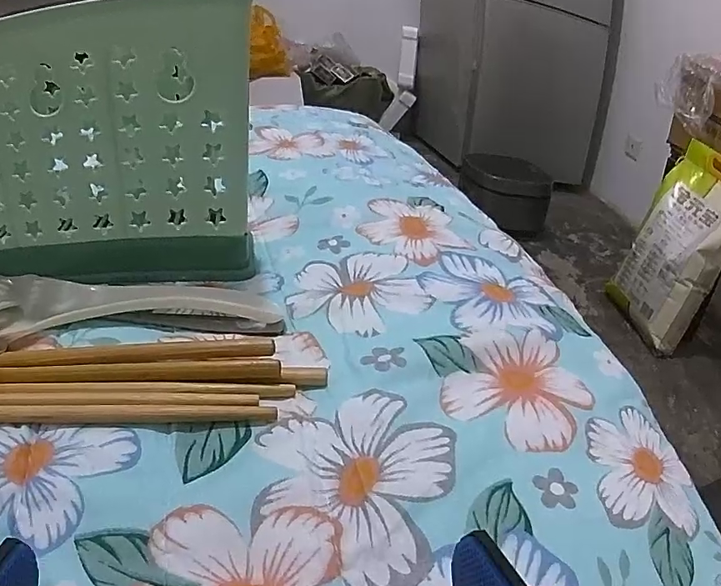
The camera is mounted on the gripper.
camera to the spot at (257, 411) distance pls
I'd say 17.3 cm.

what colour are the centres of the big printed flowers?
orange

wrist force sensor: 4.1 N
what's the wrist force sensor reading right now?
4.1 N

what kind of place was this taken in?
it's an indoor room with white walls, a dark grey floor and a big grey cabinet or fridge at the back.

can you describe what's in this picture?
a green plastic holder with star-shaped holes, some pale spoon-like utensils and a few wooden sticks sit on a flowery cloth, with a bin, a grey cabinet or fridge and a bag on the floor behind.

